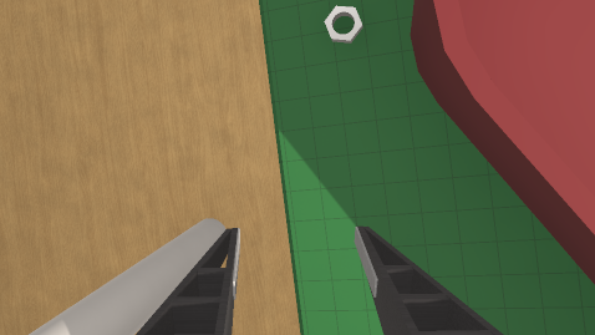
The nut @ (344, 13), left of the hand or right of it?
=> right
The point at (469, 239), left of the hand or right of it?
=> right
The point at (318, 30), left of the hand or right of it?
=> right
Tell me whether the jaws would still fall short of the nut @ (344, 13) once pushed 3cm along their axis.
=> yes
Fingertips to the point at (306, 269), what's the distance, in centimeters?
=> 5.1cm
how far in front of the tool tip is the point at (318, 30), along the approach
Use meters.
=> 0.061m
